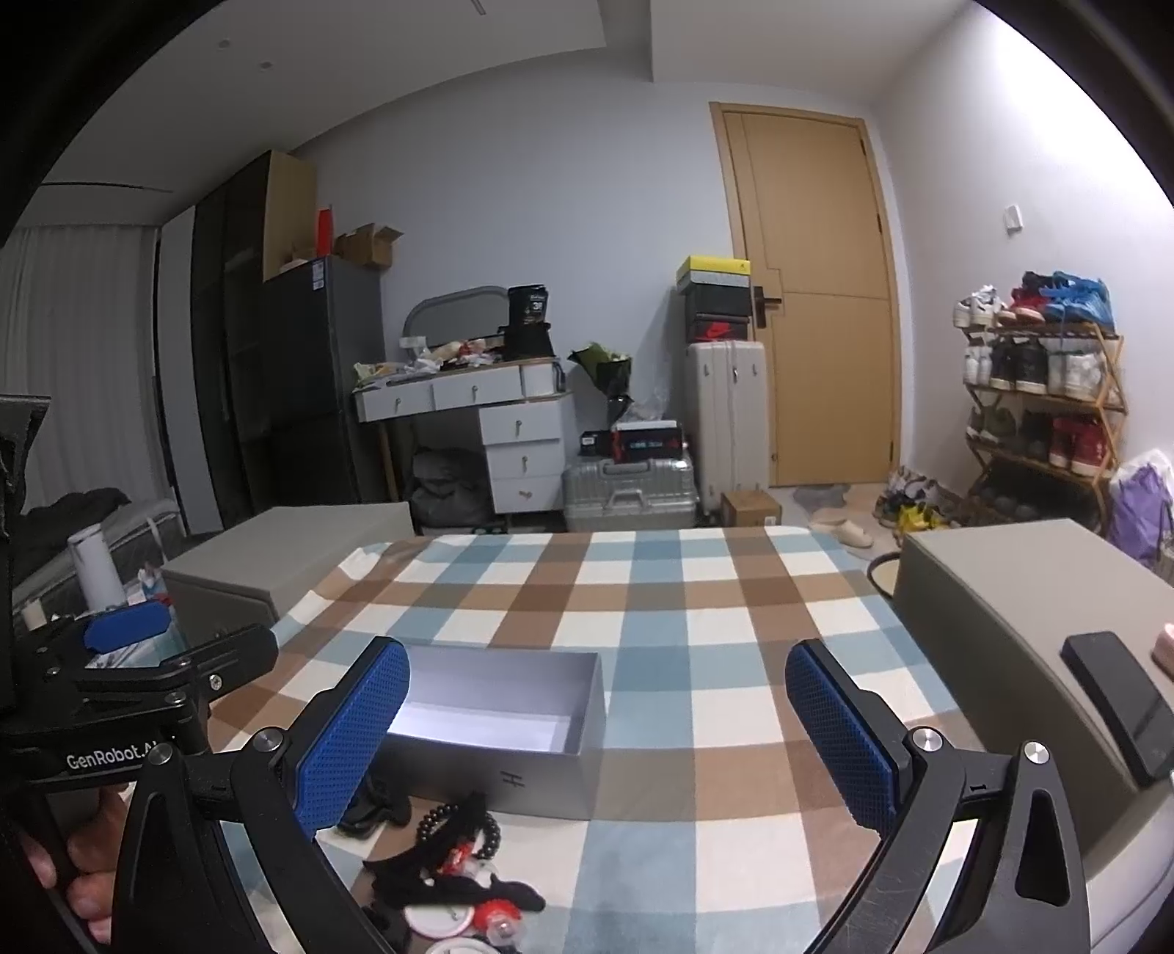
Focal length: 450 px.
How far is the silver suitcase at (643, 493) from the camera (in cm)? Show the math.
True size ≈ 47.0 cm
Endpoints: (564, 496), (696, 492)
Size in the image = sqrt((696 - 564)^2 + (496 - 492)^2) = 132 px
Distance = focal length * true size / size in the image = 450 * 47.0 / 132 = 160.2 cm
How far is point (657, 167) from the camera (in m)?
1.767
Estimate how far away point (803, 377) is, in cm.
205.6
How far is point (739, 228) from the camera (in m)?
1.839
